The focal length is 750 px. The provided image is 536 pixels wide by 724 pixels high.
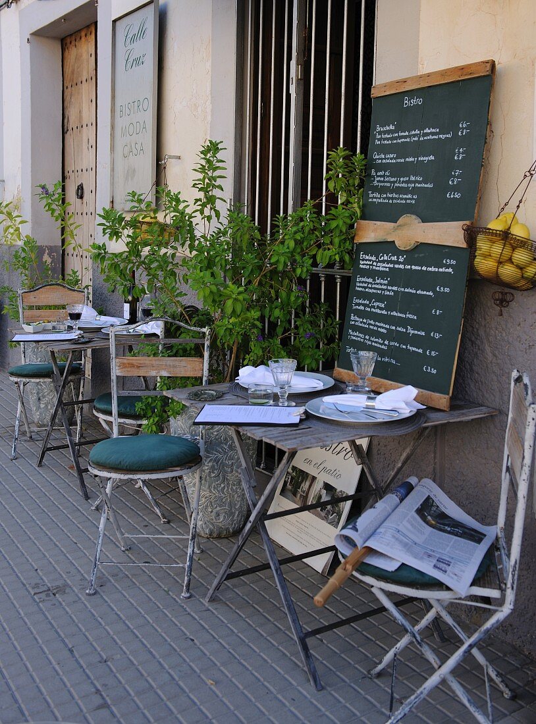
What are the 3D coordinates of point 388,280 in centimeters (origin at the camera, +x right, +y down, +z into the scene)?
(55, -37, 342)

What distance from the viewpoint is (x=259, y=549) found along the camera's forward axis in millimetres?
3939

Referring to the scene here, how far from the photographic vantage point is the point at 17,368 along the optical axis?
5.73 m

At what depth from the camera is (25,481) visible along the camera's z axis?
5.07m

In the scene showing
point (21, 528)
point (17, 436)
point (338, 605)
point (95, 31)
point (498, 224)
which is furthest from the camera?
point (95, 31)

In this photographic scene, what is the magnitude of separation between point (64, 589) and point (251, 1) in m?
3.75

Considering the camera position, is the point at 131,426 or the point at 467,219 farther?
the point at 131,426

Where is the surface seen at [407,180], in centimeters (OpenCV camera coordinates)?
(62, -81, 335)

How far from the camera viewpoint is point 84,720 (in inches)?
101

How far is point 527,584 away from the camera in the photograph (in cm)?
298

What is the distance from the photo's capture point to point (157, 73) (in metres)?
5.66

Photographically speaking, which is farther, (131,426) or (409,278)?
(131,426)

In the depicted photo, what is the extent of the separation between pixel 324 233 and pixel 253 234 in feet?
1.50

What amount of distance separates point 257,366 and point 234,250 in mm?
641

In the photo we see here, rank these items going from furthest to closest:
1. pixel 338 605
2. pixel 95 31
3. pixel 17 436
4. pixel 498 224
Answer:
pixel 95 31
pixel 17 436
pixel 338 605
pixel 498 224

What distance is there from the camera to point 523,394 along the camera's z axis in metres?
2.36

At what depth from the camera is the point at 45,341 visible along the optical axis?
4898 mm

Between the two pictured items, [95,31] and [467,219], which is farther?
[95,31]

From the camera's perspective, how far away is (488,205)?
3109 millimetres

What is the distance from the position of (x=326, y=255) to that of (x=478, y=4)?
1254 mm

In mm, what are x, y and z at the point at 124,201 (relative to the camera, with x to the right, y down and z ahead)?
(-1179, -1314, 6156)

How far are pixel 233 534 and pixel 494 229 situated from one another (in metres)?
2.17

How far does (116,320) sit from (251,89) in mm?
1923
